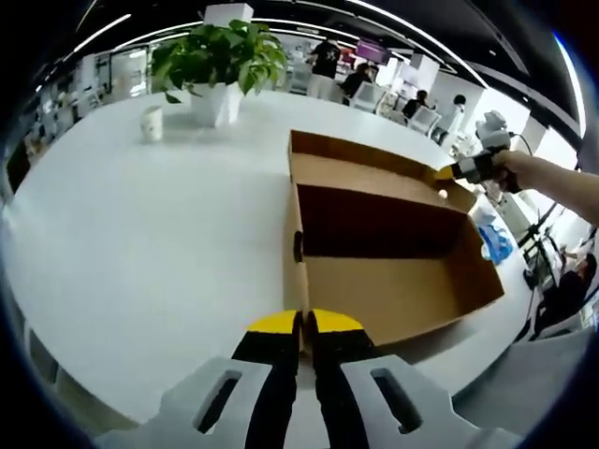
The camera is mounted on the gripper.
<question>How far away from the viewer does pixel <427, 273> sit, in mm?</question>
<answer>252 mm.</answer>
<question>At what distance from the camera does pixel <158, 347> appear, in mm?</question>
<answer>132 mm.</answer>
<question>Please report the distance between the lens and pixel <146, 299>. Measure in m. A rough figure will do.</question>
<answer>0.16 m.</answer>
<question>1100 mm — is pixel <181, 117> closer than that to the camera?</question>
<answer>Yes.</answer>
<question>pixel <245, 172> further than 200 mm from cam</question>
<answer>Yes.</answer>
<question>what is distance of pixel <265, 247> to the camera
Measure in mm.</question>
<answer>248 mm.</answer>
